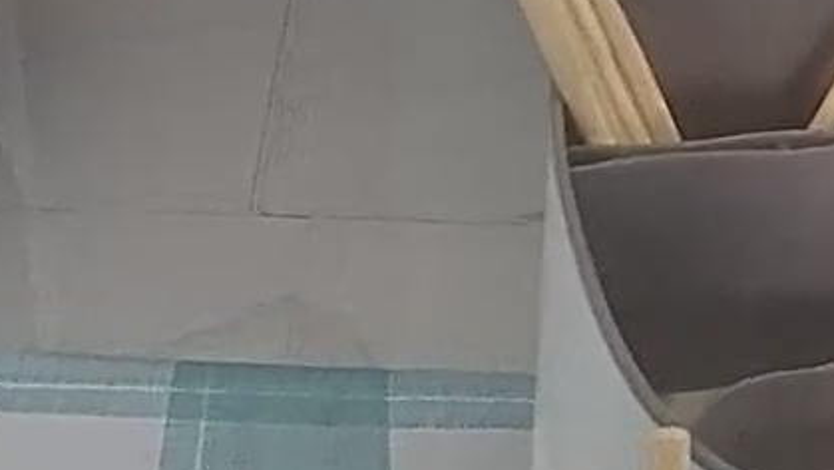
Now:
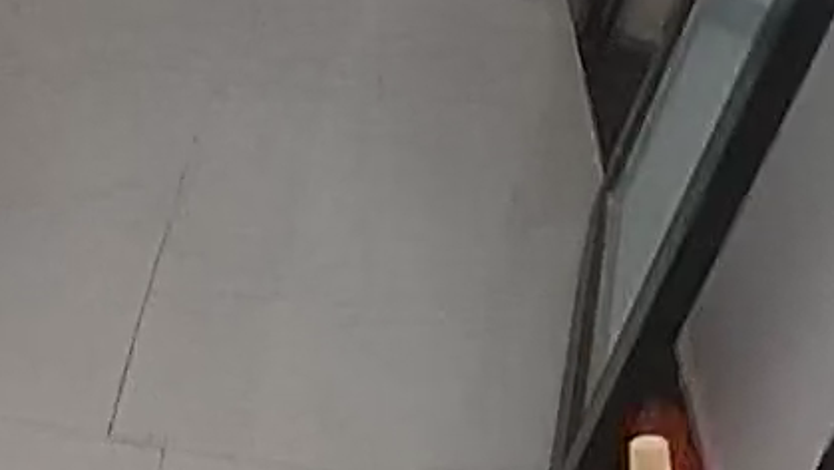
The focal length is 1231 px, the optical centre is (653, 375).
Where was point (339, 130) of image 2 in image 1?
out of view
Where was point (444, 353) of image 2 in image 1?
[547, 117]
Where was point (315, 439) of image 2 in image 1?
[438, 192]
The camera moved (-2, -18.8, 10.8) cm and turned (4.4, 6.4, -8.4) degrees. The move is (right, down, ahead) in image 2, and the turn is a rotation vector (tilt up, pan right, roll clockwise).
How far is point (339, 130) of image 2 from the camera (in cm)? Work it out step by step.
Same point in image 1: out of view, so can't triangulate
Depth by eye ≈ 151.7 cm
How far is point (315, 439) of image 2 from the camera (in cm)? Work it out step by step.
Same point in image 1: (438, 192)
Lens distortion: too large to triangulate
Depth by eye ≈ 109.0 cm
